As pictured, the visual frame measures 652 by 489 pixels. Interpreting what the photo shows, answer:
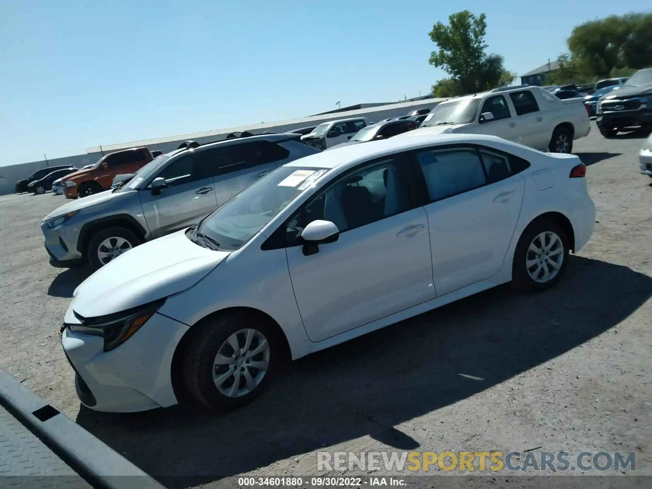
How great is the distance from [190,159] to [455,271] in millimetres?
5352

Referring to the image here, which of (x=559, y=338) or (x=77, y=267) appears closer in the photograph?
(x=559, y=338)

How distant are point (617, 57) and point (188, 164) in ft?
265

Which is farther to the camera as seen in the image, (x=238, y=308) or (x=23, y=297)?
(x=23, y=297)

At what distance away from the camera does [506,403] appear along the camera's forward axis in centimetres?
345

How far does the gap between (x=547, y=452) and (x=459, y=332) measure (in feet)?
5.54

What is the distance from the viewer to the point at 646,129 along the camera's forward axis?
1560 centimetres

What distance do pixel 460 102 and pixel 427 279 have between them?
8.82 metres

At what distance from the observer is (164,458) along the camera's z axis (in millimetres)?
3402

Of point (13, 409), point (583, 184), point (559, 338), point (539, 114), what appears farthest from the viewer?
point (539, 114)

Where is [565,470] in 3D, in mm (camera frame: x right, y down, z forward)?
(1237, 1166, 2799)

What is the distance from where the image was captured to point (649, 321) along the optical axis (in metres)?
4.30

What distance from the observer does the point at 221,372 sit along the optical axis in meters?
3.70

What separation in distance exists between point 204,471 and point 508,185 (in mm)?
3418

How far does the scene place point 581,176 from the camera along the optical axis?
521cm

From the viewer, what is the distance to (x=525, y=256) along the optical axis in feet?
16.1

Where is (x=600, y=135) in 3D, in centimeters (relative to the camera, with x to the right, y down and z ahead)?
(927, -368, 1831)

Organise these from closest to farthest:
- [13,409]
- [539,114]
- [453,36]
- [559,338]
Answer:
[13,409], [559,338], [539,114], [453,36]

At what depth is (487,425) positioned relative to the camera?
10.7ft

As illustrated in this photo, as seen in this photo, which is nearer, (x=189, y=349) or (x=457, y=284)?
(x=189, y=349)

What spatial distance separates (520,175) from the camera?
195 inches

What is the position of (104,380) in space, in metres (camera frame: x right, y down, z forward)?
(-1.44, 0.88, 3.52)

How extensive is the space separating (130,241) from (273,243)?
4.98 meters
